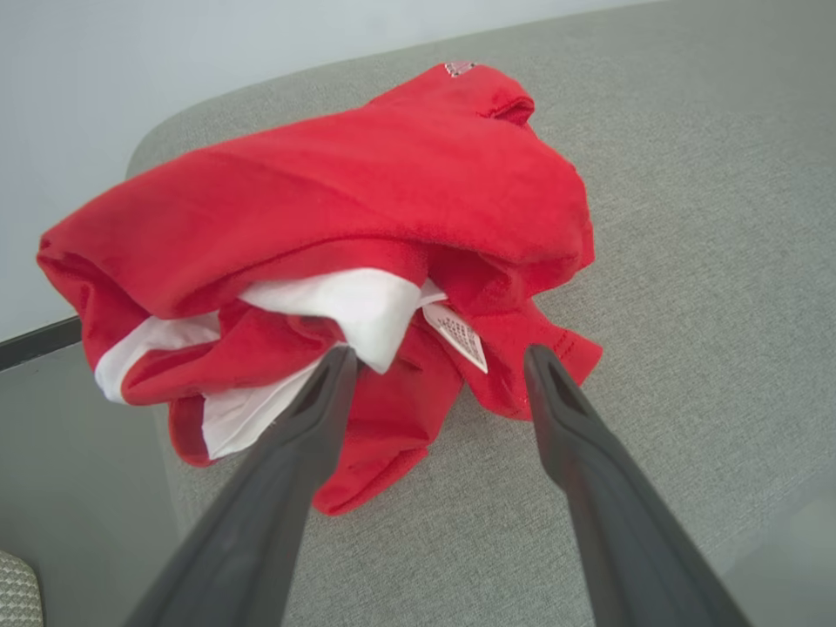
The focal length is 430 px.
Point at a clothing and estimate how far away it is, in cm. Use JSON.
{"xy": [352, 184], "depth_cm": 12.4}
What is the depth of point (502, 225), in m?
0.130
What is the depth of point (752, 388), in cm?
22.1
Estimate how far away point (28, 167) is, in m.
0.398
